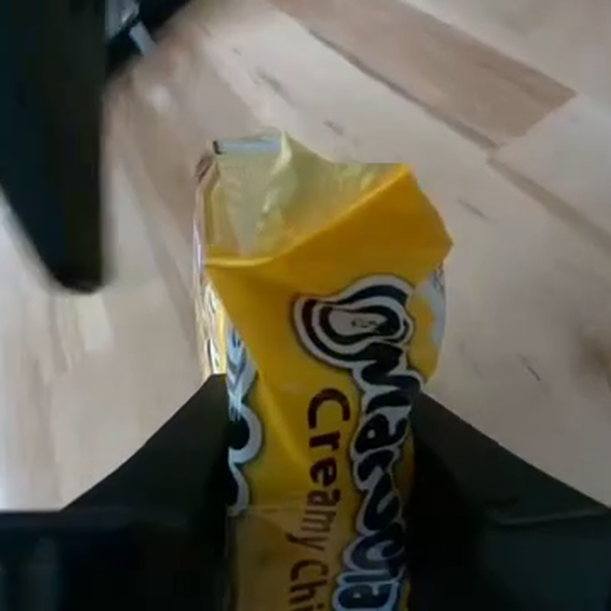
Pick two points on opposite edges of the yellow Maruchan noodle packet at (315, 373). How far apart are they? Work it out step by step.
Physical span: about 2.6 cm
Edges: (228, 373), (431, 373)
Span in pixels = 431 - 228 = 203 px
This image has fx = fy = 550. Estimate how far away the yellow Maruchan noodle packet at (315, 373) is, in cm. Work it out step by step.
Depth = focal length * physical span / span in pixels = 550 * 2.6 / 203 = 7.0 cm
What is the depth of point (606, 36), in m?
0.22
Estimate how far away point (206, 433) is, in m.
0.08
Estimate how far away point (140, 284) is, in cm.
27.8
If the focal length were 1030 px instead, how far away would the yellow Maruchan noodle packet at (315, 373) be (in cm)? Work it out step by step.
Depth = focal length * physical span / span in pixels = 1030 * 2.6 / 203 = 13.2 cm
